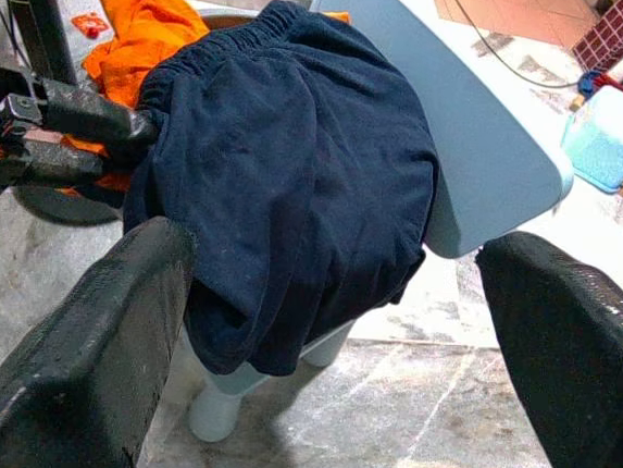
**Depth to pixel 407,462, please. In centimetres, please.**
It's 86.6 centimeters away.

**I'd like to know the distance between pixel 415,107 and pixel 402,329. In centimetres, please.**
Close to 65.1 centimeters.

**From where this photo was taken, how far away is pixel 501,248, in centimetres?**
The depth is 9.2 centimeters.

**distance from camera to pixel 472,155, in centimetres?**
The depth is 47.6 centimeters.

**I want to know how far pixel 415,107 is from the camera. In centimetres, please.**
Looks like 47.0 centimeters.

